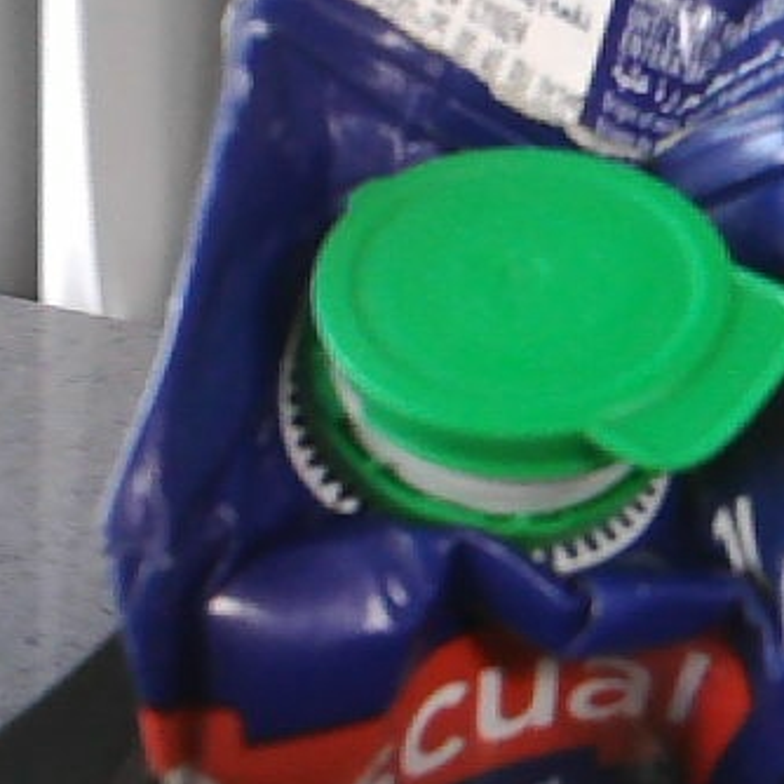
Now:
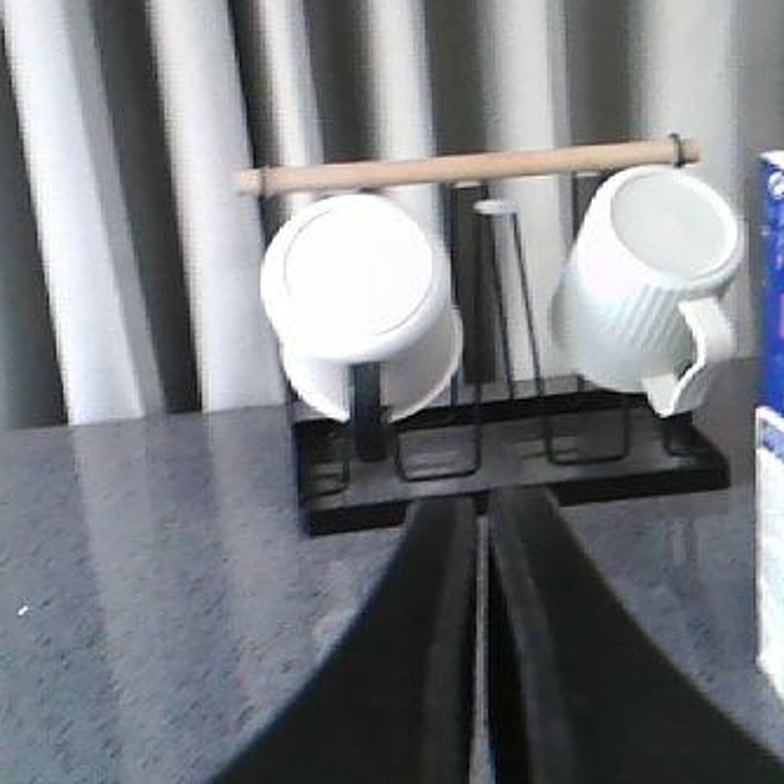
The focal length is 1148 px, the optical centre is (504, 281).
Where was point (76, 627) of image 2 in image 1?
hidden
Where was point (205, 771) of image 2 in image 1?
out of view
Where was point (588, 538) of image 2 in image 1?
out of view
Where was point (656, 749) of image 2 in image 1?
on the gripper
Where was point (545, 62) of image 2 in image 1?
out of view
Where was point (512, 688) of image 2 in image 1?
on the gripper
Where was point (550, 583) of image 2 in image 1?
on the gripper
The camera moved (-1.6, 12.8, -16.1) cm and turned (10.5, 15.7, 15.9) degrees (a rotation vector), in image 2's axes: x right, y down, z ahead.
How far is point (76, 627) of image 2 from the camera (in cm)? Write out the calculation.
Same point in image 1: hidden, so can't triangulate
Estimated depth ≈ 49.3 cm
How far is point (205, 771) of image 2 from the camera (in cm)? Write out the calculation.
Same point in image 1: out of view, so can't triangulate
Estimated depth ≈ 39.9 cm
